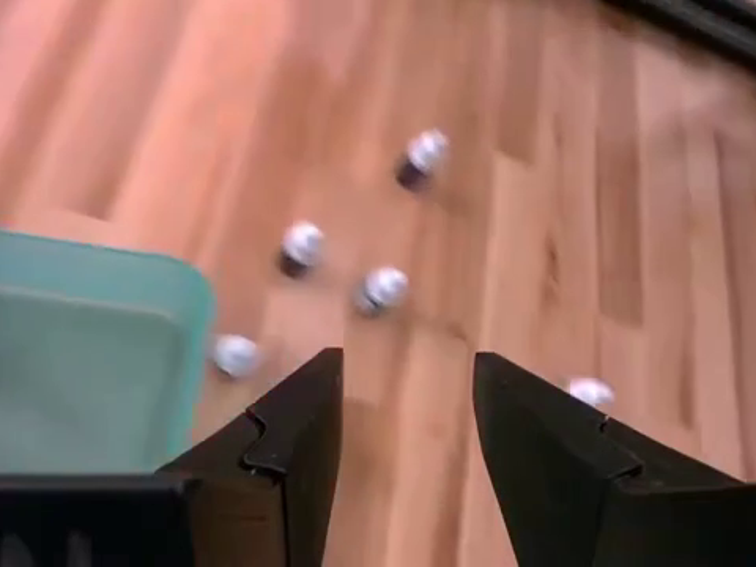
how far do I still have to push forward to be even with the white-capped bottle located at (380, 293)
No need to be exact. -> 0.15m
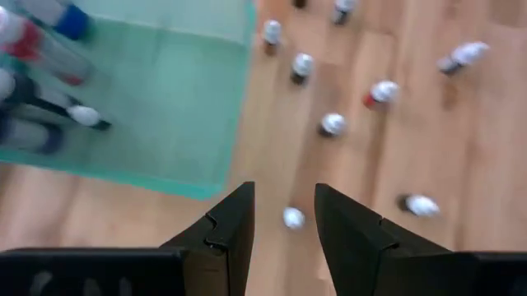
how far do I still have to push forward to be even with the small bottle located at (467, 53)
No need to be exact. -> 0.19m
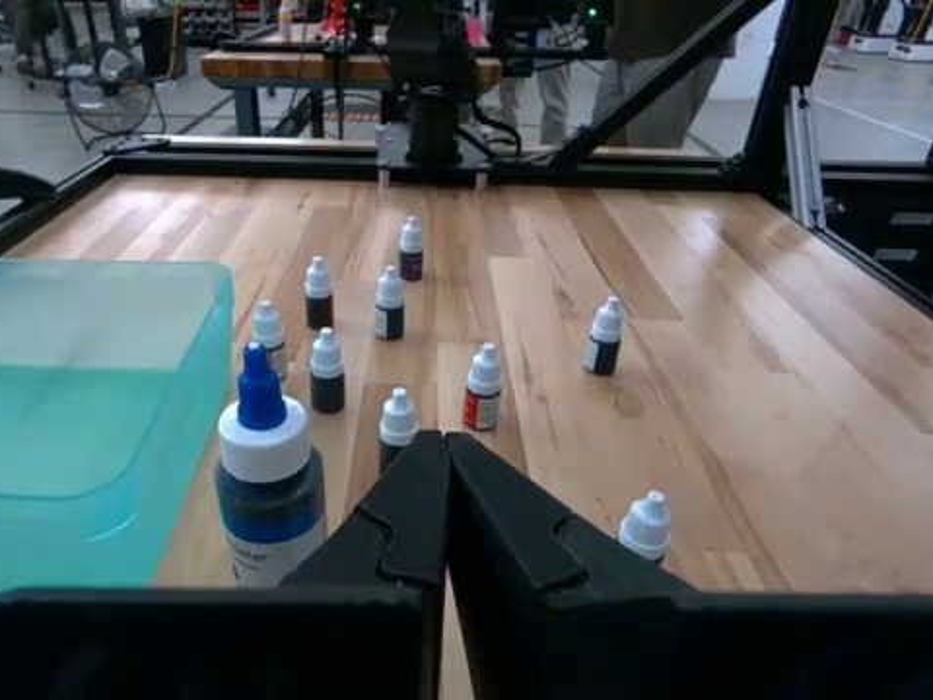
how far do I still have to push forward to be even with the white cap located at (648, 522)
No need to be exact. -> 0.10m
